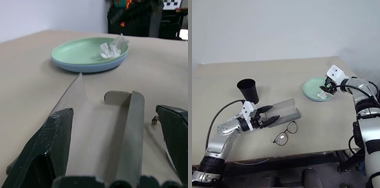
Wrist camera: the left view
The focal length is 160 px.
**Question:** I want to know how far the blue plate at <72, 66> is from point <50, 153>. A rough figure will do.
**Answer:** 0.27 meters

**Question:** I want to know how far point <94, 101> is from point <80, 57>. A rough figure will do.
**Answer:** 0.19 meters

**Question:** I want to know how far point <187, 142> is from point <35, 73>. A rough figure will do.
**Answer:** 0.33 meters

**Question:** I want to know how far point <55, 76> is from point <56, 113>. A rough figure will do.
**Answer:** 0.25 meters

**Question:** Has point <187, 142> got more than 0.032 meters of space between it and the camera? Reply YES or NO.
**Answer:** YES

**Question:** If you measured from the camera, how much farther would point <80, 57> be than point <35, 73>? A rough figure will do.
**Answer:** 0.05 meters

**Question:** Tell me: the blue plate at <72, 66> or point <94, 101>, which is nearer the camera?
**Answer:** Point <94, 101>

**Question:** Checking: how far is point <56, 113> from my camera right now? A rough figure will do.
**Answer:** 0.09 meters

